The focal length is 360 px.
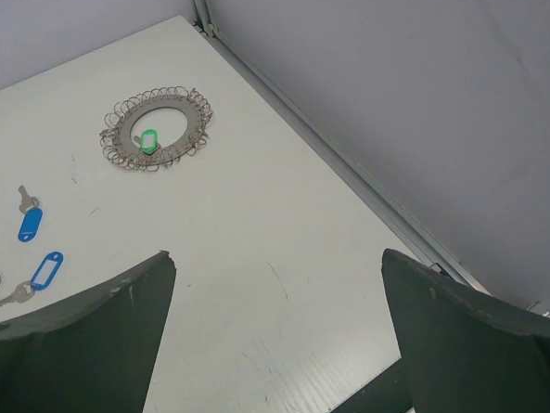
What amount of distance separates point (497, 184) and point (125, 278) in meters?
0.332

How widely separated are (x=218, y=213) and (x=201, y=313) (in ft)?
0.395

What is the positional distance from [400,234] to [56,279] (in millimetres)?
394

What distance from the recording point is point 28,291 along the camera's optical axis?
0.407m

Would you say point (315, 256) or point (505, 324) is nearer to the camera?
point (505, 324)

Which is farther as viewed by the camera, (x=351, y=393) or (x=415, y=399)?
(x=351, y=393)

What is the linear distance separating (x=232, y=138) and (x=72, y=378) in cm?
44.6

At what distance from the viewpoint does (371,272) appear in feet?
1.232

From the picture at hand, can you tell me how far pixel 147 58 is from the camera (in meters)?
0.628

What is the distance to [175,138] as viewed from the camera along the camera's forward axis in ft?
1.690

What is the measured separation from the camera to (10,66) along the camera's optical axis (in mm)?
613

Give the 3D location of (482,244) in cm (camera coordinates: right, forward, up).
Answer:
(22.1, 37.8, -4.0)

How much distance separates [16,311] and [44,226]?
4.22 inches

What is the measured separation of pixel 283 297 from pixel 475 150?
0.760 ft

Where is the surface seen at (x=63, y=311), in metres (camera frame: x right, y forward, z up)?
(-0.049, 0.083, -0.024)

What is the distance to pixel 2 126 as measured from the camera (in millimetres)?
567

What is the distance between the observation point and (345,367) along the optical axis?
329mm

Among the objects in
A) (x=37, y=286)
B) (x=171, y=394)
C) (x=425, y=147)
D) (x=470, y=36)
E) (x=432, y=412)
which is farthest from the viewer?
(x=37, y=286)

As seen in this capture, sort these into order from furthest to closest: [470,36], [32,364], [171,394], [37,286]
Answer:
1. [37,286]
2. [171,394]
3. [470,36]
4. [32,364]

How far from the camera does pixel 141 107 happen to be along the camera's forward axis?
0.560m

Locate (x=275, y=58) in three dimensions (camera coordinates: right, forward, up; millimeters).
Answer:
(0, 568, 231)

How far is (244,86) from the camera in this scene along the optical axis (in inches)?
22.10

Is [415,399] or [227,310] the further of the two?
[227,310]
